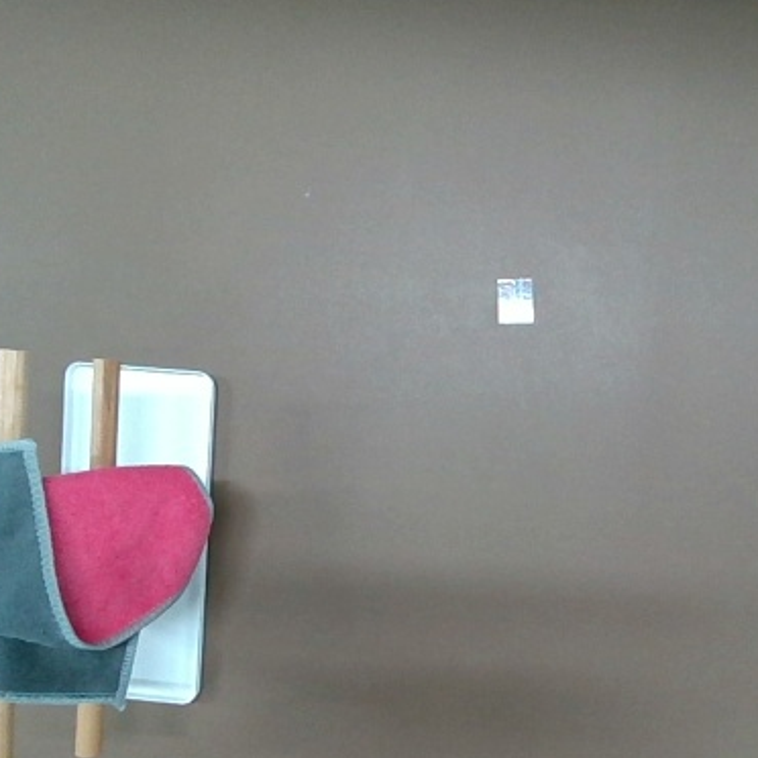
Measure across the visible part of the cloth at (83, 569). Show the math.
Physical span ≈ 13.5 cm
Opposite edges: (72, 701), (92, 471)
Apparent span = √((92 - 72)² + (701 - 471)²) = 231 px
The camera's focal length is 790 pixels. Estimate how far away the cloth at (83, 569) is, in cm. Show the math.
Depth = focal length · physical span / apparent span = 790 · 13.5 / 231 = 46.2 cm
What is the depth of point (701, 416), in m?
0.552
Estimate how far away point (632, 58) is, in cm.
53.6
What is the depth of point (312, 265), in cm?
55.6
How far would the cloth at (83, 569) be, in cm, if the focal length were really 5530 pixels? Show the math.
Depth = focal length · physical span / apparent span = 5530 · 13.5 / 231 = 323.2 cm
